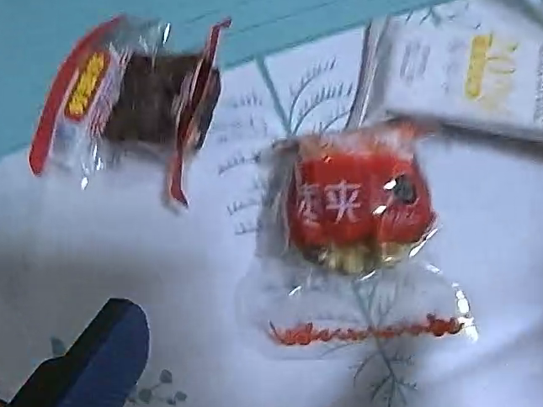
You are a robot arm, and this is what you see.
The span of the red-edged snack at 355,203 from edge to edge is 4.6 centimeters.
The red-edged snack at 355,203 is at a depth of 15.7 centimeters.
